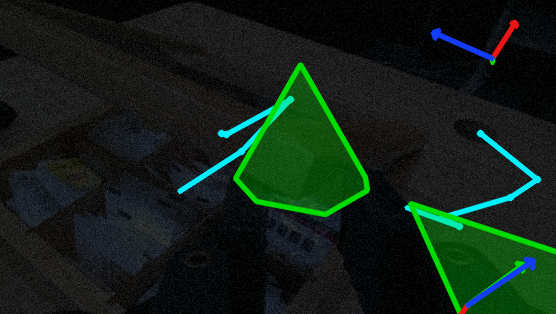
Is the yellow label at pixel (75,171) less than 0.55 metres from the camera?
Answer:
Yes
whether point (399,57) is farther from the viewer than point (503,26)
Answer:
Yes
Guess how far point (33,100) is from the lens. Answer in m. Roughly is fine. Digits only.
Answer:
0.43
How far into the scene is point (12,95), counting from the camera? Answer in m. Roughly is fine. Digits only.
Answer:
0.43
